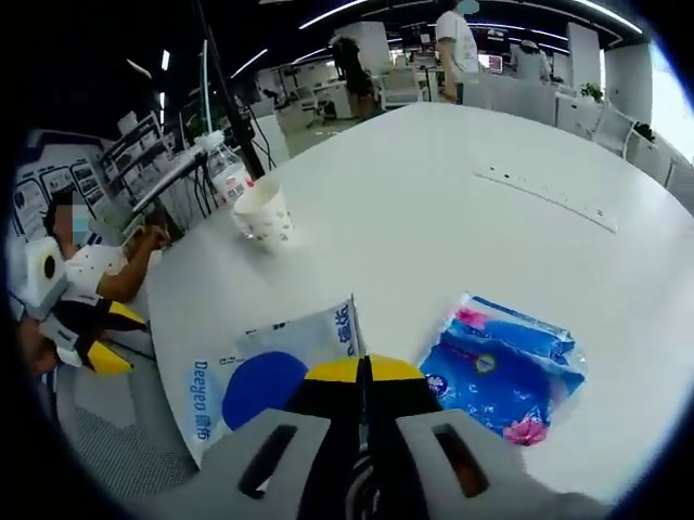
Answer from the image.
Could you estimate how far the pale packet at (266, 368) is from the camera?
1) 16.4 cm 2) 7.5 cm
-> 1) 16.4 cm
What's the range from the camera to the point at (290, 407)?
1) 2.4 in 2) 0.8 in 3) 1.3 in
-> 1) 2.4 in
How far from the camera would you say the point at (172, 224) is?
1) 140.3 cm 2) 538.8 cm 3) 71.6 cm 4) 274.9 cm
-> 1) 140.3 cm
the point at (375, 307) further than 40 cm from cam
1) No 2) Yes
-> 1) No
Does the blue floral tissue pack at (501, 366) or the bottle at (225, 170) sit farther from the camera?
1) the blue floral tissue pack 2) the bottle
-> 2) the bottle
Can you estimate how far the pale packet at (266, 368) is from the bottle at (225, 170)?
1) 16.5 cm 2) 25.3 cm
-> 2) 25.3 cm
